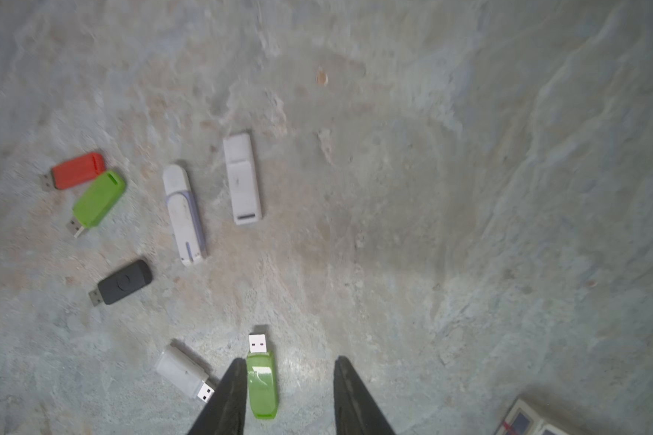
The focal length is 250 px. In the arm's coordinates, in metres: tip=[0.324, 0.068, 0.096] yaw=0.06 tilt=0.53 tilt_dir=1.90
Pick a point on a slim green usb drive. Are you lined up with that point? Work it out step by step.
Slim green usb drive: pixel (261, 381)
Where the gripper would land: (309, 307)
Error right in the picture ≈ -0.034 m
Error up in the picture ≈ -0.049 m
Picture right, in the arm's axes = (cos(yaw), sin(yaw)) = (cos(0.06), sin(0.06)) = (0.998, 0.060)
Picture up, in the arm's axes = (-sin(yaw), cos(yaw)) = (-0.060, 0.998)
Move = error right × picture right + error up × picture up = -0.034 × (0.998, 0.060) + (-0.049) × (-0.060, 0.998) = (-0.031, -0.051) m
New position = tip + move = (0.324, 0.068) + (-0.031, -0.051) = (0.293, 0.017) m
Length of the move = √((-0.031)² + (-0.051)²) = 0.060 m
Lined up (within 0.02 m)? 0.060 ≥ 0.02, so no
